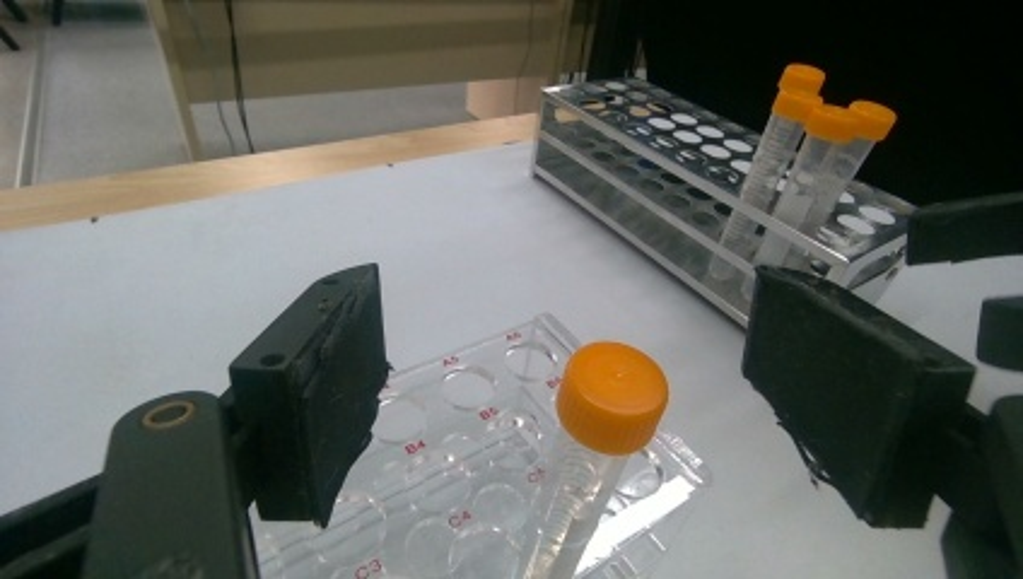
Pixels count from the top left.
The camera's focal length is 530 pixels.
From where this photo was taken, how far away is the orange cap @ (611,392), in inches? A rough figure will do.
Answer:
4 in
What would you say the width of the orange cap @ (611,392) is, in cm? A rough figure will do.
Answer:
2 cm
